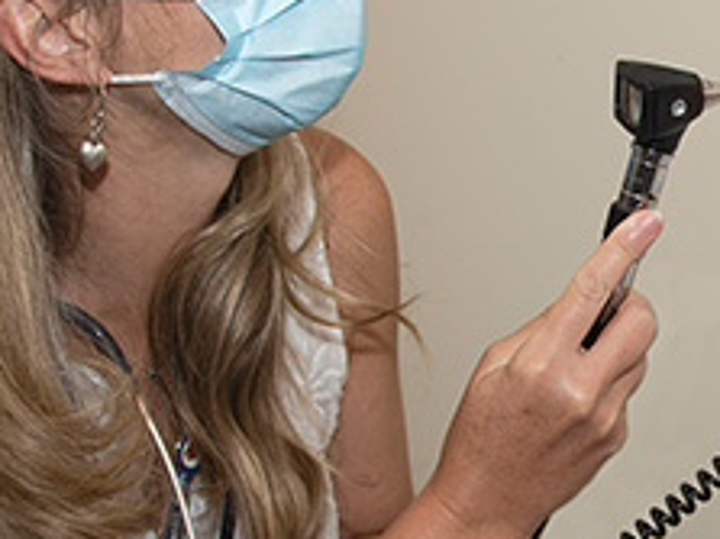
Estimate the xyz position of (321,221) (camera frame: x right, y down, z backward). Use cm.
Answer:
(-3, -4, -152)

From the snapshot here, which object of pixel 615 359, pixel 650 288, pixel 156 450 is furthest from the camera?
pixel 650 288

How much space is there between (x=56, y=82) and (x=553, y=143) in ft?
3.30

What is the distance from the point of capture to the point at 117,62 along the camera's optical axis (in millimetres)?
1318

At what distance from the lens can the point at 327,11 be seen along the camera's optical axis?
52.7 inches

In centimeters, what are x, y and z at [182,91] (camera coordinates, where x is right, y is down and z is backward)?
(-13, -13, -132)

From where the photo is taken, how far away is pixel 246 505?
1395mm

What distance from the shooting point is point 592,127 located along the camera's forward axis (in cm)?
219

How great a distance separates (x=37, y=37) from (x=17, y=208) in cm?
12

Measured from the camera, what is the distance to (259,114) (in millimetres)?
1336

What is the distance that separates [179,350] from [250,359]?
0.19ft

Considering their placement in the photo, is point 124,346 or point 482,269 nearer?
point 124,346

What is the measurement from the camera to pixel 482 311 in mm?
2360

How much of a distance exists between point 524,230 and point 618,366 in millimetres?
1205

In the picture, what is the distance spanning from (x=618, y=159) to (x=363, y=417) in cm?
74

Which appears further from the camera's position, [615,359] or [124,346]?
[124,346]

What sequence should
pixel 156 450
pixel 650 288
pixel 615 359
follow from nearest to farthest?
pixel 615 359 < pixel 156 450 < pixel 650 288

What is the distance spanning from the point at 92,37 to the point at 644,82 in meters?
0.43

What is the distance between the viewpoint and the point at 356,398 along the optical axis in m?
1.54

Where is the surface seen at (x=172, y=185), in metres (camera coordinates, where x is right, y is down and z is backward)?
(-0.14, -0.06, -1.40)

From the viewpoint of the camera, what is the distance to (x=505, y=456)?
1094 mm

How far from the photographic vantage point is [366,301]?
151 cm

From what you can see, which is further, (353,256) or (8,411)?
(353,256)
